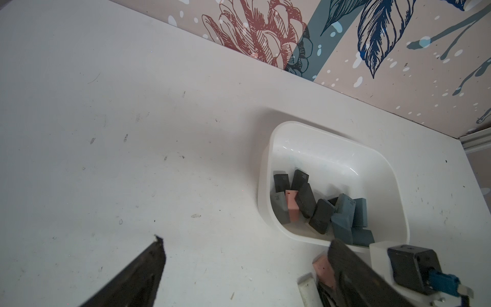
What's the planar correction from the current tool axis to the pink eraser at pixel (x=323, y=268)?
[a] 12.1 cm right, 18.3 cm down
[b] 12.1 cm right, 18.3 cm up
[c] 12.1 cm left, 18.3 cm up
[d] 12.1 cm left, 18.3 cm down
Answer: a
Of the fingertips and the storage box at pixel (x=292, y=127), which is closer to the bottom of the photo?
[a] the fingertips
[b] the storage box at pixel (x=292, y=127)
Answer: a
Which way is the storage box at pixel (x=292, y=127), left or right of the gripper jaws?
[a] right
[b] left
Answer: a
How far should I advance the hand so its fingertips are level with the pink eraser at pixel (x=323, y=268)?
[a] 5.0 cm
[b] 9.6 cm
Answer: b
